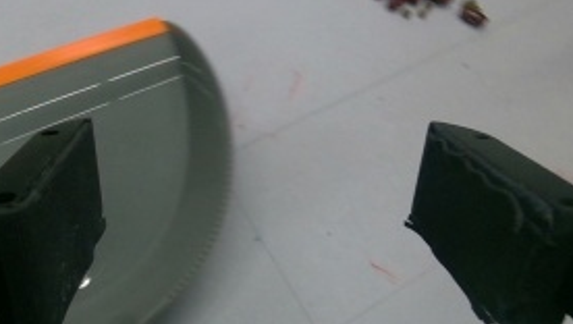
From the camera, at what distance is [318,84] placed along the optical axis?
24.1 cm

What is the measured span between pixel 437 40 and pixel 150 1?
16.1cm

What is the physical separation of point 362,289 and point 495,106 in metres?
0.127

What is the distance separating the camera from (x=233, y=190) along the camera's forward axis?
0.206 meters

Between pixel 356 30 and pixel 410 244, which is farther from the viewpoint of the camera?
pixel 356 30

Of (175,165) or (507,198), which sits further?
(175,165)

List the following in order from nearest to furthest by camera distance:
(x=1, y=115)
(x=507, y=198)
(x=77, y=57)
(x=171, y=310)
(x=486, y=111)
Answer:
(x=507, y=198) < (x=171, y=310) < (x=1, y=115) < (x=77, y=57) < (x=486, y=111)

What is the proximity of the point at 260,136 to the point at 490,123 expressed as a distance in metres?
0.121

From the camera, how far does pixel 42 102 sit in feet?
0.676

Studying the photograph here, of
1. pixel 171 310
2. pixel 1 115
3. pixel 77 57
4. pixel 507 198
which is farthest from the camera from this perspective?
pixel 77 57

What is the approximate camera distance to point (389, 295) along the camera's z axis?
19.7 cm

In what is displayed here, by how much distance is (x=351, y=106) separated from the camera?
0.782 ft

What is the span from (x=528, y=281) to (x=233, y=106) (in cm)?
16.7

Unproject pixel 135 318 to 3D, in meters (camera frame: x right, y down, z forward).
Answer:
(-0.060, 0.063, 0.171)

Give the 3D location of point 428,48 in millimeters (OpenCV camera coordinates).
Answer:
(77, -62, 265)

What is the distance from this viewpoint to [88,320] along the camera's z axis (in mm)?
167

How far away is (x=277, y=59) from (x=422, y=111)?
80 mm

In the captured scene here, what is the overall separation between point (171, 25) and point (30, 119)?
0.286 ft

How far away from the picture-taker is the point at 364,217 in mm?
212

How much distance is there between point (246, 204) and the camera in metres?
0.204

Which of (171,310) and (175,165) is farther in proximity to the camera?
(175,165)

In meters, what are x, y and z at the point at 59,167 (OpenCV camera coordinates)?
(-0.044, 0.001, 0.082)

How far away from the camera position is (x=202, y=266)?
0.616ft
